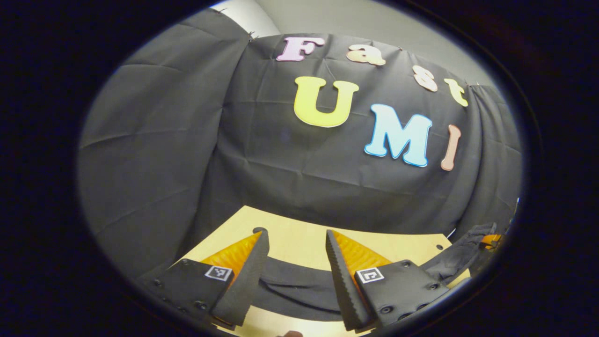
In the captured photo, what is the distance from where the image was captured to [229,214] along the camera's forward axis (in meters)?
1.23

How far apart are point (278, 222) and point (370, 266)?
0.69 metres

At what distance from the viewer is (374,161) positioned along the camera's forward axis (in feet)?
2.67

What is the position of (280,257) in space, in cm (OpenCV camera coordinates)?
(-6.6, 35.3, 45.5)

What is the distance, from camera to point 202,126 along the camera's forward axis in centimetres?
94.1

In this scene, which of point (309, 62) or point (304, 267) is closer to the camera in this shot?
point (304, 267)

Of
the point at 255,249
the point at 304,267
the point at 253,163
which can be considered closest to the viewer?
the point at 255,249

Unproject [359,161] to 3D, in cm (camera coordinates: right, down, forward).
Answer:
(36.1, -6.9, 83.8)

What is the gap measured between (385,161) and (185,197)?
4.878 ft

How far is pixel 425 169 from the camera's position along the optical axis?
0.73 m

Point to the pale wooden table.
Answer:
(299, 241)

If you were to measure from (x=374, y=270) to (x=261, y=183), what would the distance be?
1.02 m

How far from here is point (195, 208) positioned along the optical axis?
1.08 m

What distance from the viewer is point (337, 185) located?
0.90m

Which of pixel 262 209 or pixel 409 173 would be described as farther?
pixel 262 209

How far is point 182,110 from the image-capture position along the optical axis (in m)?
0.69

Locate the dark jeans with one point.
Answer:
(295, 281)

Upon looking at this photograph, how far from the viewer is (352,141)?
2.715ft

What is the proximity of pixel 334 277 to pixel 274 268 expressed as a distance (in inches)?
16.36
